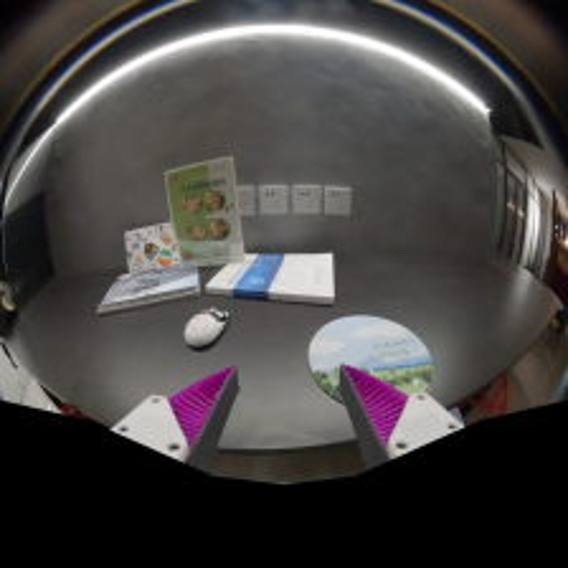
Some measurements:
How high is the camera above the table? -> 25.2 centimetres
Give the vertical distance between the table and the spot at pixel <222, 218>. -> 15.6 centimetres
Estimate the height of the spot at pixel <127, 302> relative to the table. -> 1.6 centimetres
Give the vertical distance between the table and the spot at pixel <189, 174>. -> 29.9 centimetres
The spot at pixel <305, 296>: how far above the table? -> 1.7 centimetres
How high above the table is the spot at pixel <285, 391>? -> 0.0 centimetres
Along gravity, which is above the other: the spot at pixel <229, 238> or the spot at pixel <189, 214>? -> The spot at pixel <189, 214>
